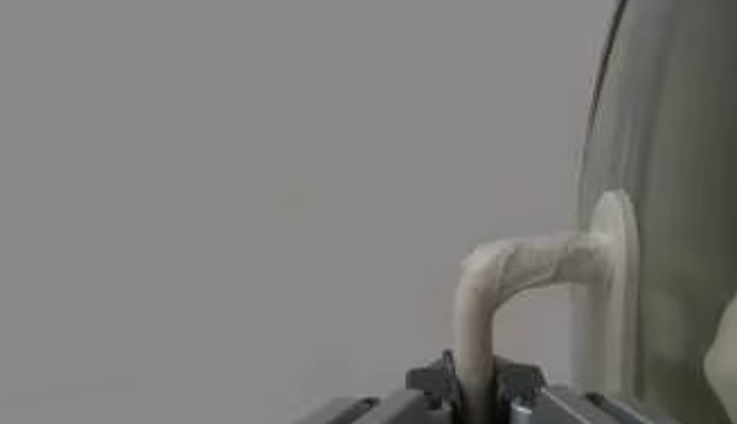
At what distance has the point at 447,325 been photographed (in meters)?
0.493

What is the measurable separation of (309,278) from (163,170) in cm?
12.0

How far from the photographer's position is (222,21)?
0.502m

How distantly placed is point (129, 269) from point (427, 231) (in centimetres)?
19.6

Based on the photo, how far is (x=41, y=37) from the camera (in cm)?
50.6

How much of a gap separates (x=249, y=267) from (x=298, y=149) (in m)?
0.084

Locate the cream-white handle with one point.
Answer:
[517,269]

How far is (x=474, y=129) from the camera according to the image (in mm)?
495

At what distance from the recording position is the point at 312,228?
497mm

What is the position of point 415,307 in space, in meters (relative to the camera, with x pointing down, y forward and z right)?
(0.064, 0.494, 0.032)

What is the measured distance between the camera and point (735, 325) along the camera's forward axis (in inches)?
10.36

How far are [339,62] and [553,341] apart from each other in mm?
237

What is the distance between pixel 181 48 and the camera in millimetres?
503

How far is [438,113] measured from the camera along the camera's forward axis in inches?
19.53

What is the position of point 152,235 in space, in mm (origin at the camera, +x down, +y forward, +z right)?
(15, 497, -140)
